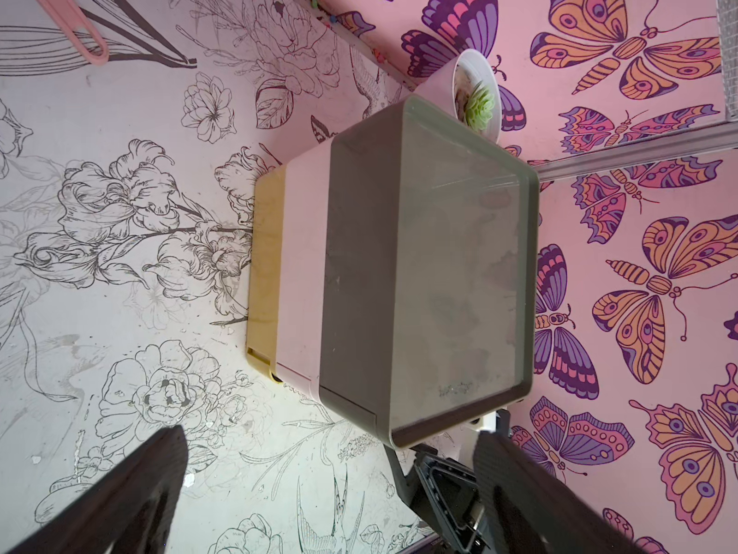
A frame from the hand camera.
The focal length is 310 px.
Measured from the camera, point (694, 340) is 62.4 centimetres away.
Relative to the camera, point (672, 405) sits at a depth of 63.2 centimetres.
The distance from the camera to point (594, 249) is 74.3 centimetres.
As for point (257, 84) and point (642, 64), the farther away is point (642, 64).
